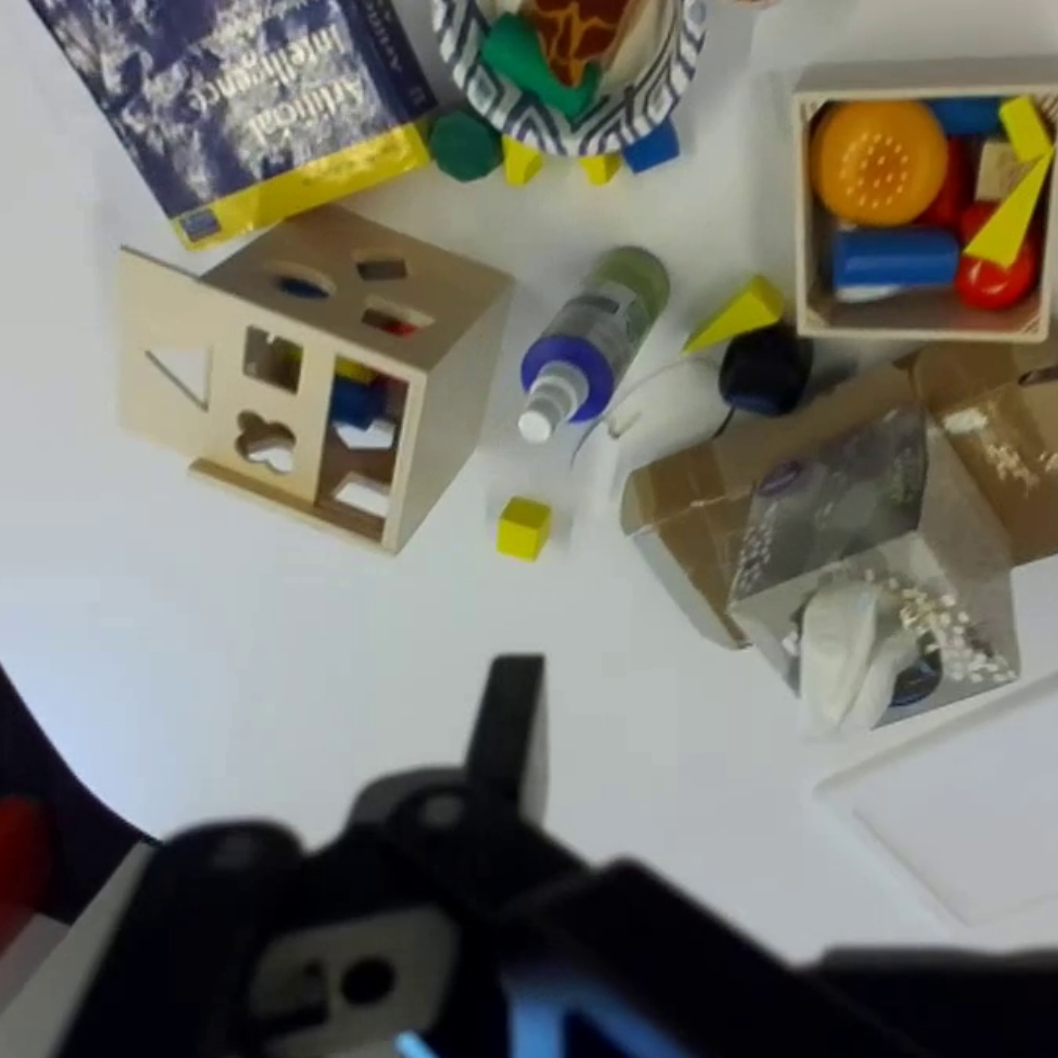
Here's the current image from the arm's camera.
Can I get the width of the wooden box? 236mm
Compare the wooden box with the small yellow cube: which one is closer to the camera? the wooden box
